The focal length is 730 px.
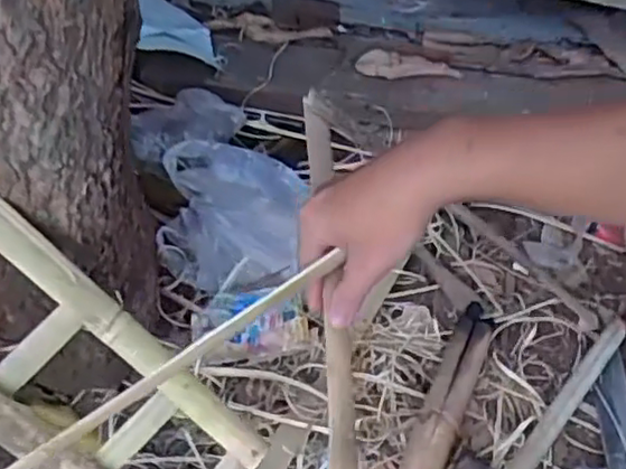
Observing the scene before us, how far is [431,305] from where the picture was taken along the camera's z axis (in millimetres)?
890

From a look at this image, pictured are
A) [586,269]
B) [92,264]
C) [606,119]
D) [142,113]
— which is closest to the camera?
[606,119]

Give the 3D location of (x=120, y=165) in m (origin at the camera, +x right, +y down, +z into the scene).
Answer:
(-0.165, -0.059, 0.657)

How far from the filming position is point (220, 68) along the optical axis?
3.484ft

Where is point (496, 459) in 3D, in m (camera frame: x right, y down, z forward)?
(0.195, 0.238, 0.741)

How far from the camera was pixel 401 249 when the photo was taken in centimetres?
44.2

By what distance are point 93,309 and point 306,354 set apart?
0.28m

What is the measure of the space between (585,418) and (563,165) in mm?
508

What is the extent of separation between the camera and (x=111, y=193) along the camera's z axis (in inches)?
26.17

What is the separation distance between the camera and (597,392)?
0.81 metres

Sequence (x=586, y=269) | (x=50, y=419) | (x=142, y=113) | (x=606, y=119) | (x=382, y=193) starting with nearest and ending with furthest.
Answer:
(x=606, y=119) < (x=382, y=193) < (x=50, y=419) < (x=586, y=269) < (x=142, y=113)

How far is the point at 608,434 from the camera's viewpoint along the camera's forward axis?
0.77 m

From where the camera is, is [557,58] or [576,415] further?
[557,58]

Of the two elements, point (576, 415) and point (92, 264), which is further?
point (576, 415)

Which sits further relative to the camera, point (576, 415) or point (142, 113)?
point (142, 113)

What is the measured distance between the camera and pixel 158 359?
24.59 inches

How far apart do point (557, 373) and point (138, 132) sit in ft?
2.08

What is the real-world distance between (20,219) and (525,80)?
697mm

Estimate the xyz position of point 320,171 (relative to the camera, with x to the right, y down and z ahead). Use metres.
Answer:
(0.008, -0.050, 0.598)

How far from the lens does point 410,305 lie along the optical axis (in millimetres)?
874

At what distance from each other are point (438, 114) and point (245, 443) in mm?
554

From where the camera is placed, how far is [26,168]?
0.59 meters

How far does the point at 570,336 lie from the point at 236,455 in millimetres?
450
